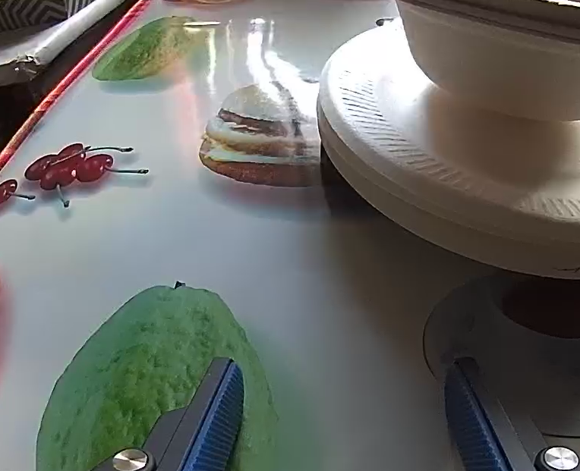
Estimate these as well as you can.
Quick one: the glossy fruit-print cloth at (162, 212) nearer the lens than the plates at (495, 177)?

no

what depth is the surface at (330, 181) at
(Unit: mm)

180 mm from the camera.

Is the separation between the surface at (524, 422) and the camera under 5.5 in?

yes

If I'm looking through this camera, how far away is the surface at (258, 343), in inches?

I'd estimate 5.4 in.

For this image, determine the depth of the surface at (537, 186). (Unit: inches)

It's about 5.6 in away.

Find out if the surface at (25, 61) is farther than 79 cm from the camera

no

